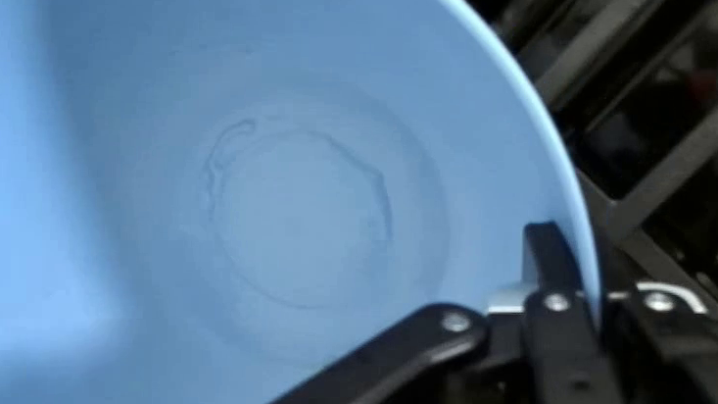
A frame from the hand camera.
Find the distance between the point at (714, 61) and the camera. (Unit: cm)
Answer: about 26.9 centimeters
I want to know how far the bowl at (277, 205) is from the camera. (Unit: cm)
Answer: about 20.9 centimeters
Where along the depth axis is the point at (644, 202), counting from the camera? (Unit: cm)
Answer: about 23.5 centimeters
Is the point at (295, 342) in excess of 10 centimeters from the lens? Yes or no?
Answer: yes
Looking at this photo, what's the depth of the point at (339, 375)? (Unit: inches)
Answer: about 4.2 inches
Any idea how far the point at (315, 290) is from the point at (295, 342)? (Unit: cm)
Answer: about 1.8 centimeters
